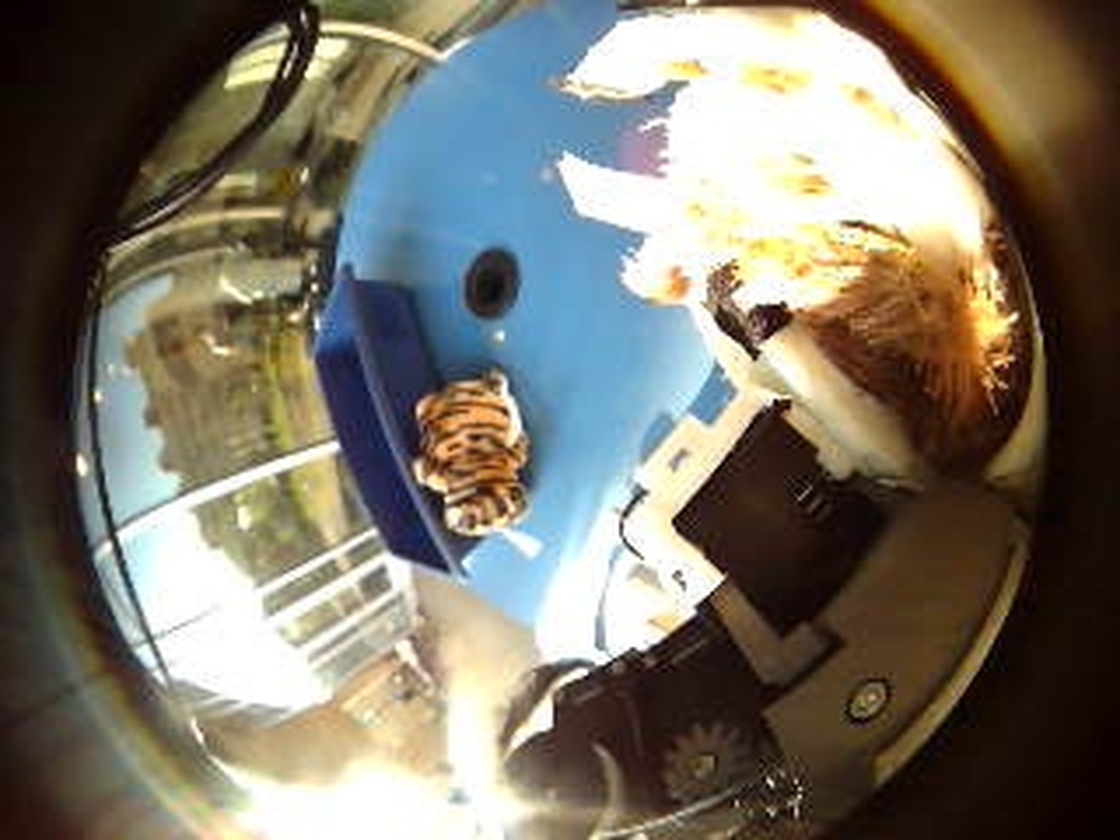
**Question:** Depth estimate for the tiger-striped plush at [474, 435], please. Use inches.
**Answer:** 9.1

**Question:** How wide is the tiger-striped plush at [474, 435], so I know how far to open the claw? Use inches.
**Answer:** 4.0

